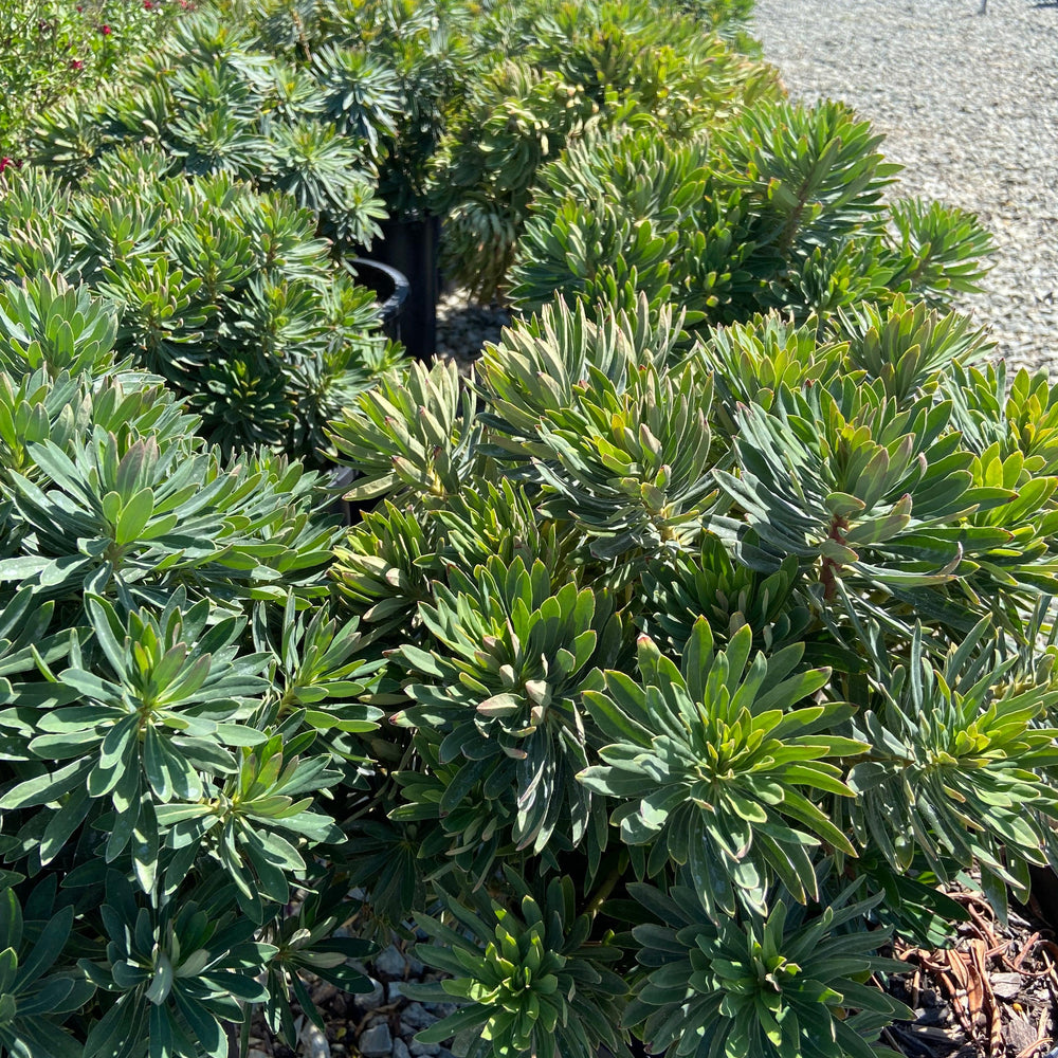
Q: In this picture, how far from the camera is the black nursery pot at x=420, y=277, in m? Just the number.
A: 2.24
